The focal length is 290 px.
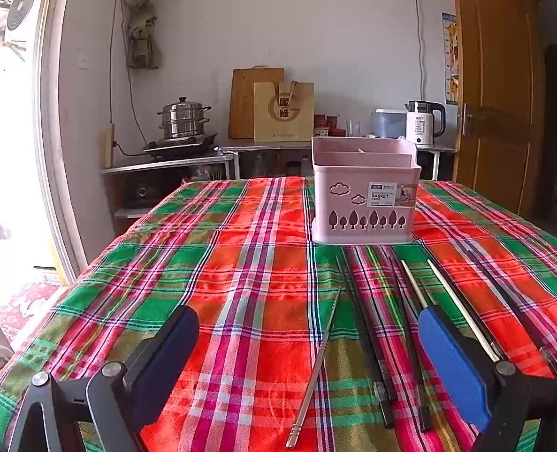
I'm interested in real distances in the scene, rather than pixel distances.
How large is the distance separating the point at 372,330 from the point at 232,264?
0.19 meters

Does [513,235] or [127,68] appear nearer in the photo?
[513,235]

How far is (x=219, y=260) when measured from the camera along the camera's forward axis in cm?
36.2

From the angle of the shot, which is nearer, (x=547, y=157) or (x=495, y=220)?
(x=495, y=220)

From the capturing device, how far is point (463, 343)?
0.228 ft

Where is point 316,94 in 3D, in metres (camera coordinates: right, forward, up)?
(0.220, 1.622, 0.805)

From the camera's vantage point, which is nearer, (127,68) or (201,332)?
(201,332)

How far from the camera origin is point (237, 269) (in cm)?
33.9

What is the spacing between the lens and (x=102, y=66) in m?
1.15

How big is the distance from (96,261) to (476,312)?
0.49 meters

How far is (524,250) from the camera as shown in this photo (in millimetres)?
321

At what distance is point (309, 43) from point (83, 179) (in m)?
1.49

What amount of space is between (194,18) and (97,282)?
6.015 feet

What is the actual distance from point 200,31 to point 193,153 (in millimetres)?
896

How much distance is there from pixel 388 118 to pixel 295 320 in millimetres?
1495

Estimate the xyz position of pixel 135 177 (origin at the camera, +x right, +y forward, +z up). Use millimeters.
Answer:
(-819, 1489, 273)

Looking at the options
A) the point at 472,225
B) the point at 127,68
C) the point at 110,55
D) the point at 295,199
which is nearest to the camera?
the point at 472,225

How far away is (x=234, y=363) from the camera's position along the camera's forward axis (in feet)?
0.68

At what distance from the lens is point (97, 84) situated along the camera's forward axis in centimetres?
115.3

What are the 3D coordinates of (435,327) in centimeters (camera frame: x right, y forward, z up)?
(5.4, 8.5, -3.6)

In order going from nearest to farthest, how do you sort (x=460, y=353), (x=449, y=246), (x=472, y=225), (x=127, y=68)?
(x=460, y=353)
(x=449, y=246)
(x=472, y=225)
(x=127, y=68)

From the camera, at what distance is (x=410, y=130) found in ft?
4.20

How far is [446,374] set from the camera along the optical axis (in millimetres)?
72
